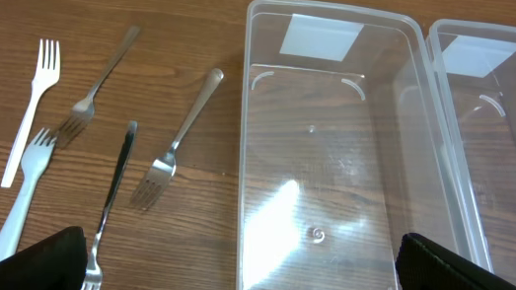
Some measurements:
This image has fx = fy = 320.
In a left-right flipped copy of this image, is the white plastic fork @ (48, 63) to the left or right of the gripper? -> Right
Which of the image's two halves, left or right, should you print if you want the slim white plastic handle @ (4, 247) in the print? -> Left
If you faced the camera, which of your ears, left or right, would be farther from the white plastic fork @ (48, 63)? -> Left
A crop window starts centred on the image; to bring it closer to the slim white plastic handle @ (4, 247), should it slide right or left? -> Left
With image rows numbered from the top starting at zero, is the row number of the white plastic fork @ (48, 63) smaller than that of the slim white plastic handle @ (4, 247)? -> Yes
